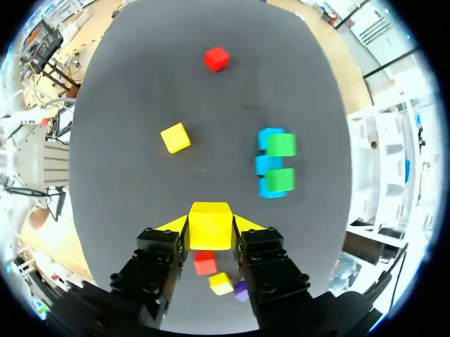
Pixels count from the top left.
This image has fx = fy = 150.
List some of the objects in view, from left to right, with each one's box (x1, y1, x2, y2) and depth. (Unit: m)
1. red cube: [193, 251, 217, 275]; 0.188 m
2. red cube: [205, 47, 230, 72]; 0.202 m
3. blue cube: [256, 154, 283, 176]; 0.209 m
4. blue cube: [258, 128, 284, 150]; 0.220 m
5. blue cube: [259, 178, 287, 199]; 0.218 m
6. green cube: [265, 168, 295, 192]; 0.177 m
7. green cube: [266, 133, 296, 157]; 0.178 m

